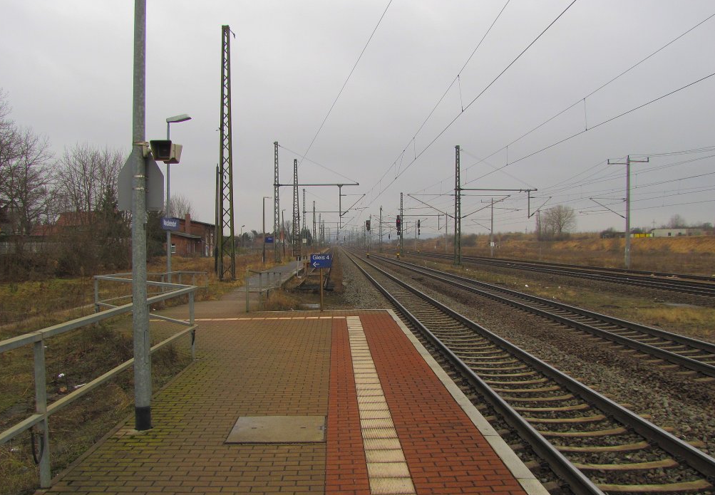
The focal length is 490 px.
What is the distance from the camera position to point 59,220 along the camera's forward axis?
36.3 metres

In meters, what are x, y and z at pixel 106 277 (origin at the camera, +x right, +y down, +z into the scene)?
(-5.09, 0.61, 9.83)

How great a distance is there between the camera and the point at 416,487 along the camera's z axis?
3.48 metres

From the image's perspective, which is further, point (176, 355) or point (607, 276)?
point (607, 276)

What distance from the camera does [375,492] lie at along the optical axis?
338cm

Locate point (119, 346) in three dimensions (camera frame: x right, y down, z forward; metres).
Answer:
(-4.17, 1.74, 8.49)

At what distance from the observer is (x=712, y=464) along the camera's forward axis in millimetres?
3891

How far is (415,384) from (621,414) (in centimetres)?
229

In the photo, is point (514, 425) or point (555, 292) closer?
point (514, 425)

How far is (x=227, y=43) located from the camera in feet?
66.2

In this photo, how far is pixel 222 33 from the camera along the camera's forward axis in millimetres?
20080

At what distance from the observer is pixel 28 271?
27.5 metres

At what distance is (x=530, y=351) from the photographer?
28.7 ft

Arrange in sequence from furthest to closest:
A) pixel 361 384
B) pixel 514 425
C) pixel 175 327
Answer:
pixel 175 327 > pixel 361 384 > pixel 514 425

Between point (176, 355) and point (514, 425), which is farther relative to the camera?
point (176, 355)

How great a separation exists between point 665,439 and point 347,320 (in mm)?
7470

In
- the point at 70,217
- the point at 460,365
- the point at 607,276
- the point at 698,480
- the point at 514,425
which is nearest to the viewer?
the point at 698,480

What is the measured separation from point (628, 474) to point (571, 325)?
767 centimetres

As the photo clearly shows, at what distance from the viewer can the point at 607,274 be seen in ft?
87.9

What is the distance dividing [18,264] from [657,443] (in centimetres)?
3153

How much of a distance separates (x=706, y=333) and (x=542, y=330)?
348cm

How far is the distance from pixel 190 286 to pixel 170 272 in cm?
791

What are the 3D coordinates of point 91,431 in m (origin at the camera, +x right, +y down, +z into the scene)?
(-2.84, 1.97, 5.17)
